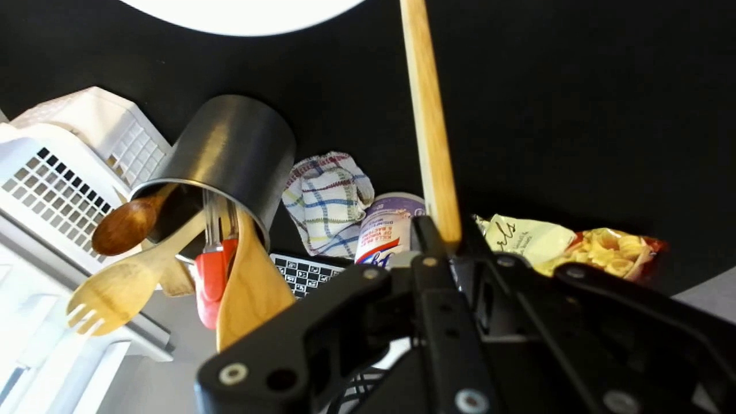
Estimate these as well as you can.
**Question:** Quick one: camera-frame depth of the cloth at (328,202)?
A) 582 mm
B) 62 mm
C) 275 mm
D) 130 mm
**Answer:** A

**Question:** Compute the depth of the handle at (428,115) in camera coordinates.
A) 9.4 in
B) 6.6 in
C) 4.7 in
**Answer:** B

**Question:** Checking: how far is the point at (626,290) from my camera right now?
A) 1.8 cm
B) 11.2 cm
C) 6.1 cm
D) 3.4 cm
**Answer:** B

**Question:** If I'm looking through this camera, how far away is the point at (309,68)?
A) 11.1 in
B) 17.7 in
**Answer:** B

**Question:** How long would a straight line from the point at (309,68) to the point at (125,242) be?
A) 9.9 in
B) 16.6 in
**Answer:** A

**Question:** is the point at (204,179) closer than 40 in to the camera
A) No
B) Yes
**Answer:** B

